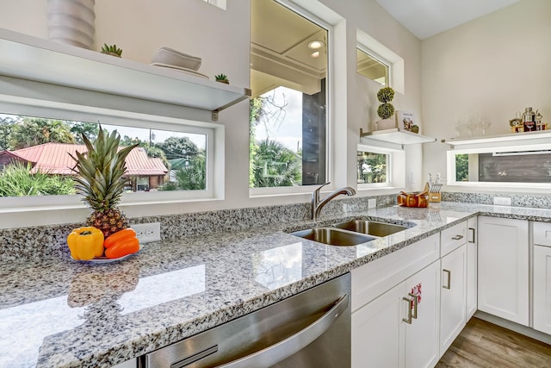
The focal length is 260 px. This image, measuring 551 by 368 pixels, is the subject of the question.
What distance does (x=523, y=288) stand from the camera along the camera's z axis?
1869 millimetres

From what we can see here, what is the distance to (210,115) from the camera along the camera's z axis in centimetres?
131

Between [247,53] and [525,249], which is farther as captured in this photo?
[525,249]

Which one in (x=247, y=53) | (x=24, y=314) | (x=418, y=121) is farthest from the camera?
(x=418, y=121)

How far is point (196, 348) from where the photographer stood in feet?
1.80

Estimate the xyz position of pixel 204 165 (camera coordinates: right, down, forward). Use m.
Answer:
(-0.38, -0.10, 1.40)

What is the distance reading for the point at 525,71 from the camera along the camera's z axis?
7.63 ft

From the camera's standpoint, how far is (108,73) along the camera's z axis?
33.4 inches

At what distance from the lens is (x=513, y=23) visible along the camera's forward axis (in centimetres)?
238

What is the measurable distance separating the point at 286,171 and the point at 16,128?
134cm

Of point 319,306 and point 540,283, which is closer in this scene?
point 319,306

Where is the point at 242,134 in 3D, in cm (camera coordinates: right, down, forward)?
(-18, -27, 142)

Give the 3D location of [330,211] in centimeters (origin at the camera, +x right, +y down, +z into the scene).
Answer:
(39, 20, 188)

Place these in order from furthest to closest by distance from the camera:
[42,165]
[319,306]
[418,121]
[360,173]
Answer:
[418,121]
[360,173]
[42,165]
[319,306]

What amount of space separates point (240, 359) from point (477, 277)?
7.41 feet

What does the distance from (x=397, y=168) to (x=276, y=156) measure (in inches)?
63.0

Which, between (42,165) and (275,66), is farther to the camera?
(275,66)

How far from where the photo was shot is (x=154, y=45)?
1.14m

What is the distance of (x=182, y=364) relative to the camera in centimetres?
53

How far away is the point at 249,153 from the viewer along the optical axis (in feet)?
4.80

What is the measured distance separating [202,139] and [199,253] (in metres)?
0.67

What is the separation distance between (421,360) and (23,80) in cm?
214

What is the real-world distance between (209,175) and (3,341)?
3.33ft
